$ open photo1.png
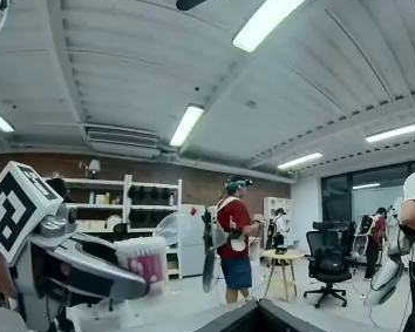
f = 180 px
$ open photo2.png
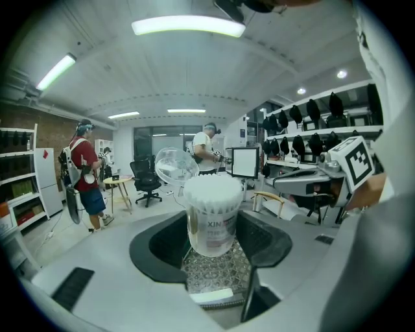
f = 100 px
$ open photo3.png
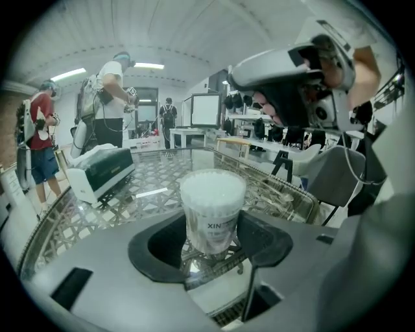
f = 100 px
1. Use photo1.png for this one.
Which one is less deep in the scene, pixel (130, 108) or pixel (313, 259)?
pixel (313, 259)
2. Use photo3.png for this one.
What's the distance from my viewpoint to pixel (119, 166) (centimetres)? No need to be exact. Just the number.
19
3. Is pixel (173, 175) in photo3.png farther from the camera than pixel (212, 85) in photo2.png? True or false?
False
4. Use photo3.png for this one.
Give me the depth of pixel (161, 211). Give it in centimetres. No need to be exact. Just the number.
17
